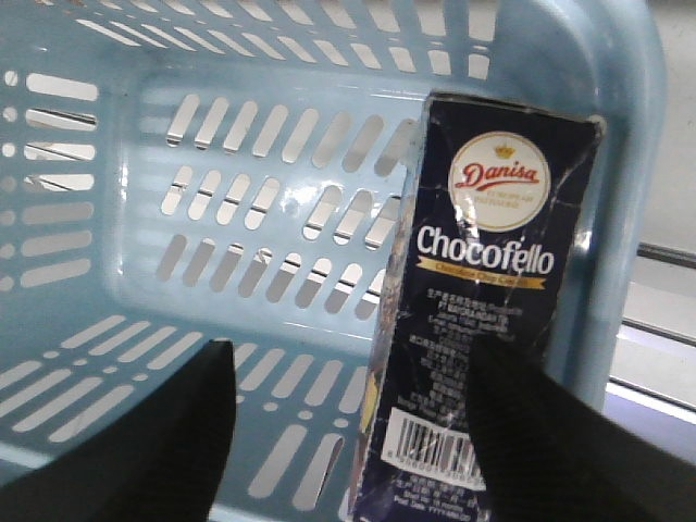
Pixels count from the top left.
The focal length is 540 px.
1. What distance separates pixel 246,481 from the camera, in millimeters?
Around 205 mm
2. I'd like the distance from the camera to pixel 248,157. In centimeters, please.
Around 30.7 cm
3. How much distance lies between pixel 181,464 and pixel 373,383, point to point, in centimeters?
Around 8.0 cm
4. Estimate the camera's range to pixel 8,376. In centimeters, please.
Around 26.0 cm
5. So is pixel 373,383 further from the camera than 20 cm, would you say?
No
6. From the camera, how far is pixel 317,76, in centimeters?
Around 28.5 cm
